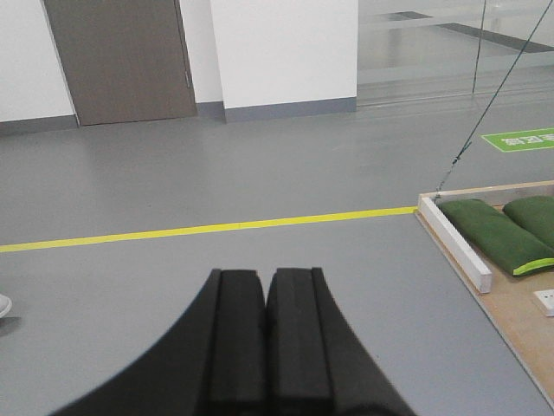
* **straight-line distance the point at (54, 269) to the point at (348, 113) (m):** 2.096
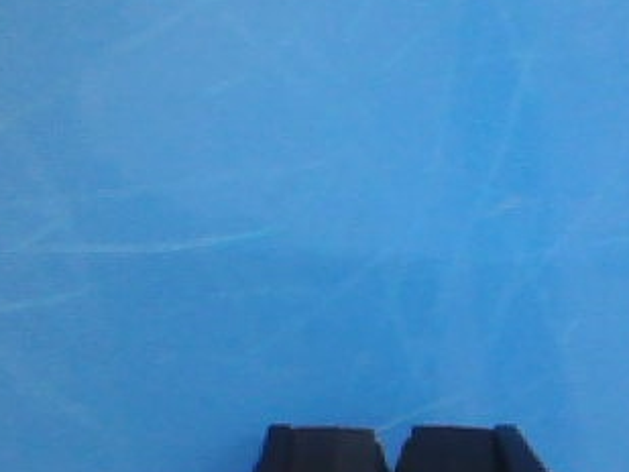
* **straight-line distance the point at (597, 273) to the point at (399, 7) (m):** 0.046
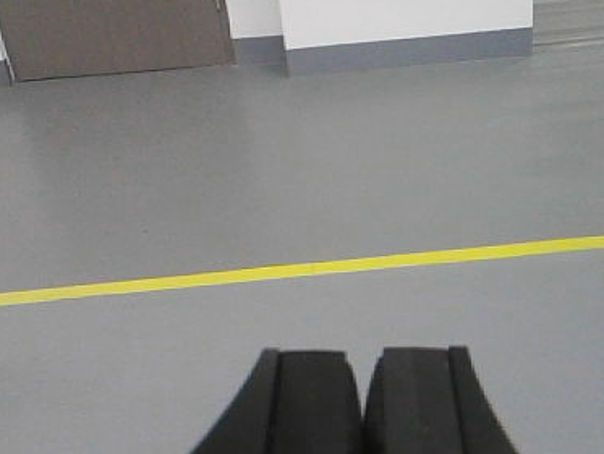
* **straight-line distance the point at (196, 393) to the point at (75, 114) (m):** 1.725
